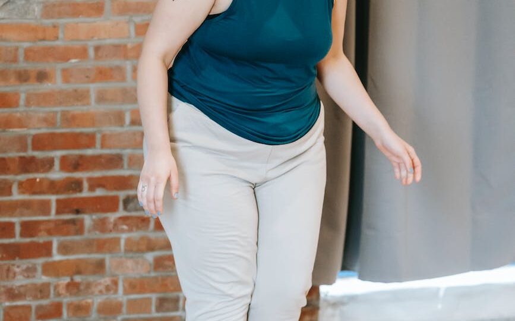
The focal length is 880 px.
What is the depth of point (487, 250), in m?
3.078
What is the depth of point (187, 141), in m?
2.180
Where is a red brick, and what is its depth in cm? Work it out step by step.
Location: (96, 30)
Edge pixels: (64, 31), (128, 28)
Span in the image = √((128 − 64)² + (31 − 28)²) = 64 px
Actual span ≈ 20.0 cm
Distance = focal length × actual span / span in the image = 880 × 20.0 / 64 = 275.0 cm
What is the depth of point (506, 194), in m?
3.038
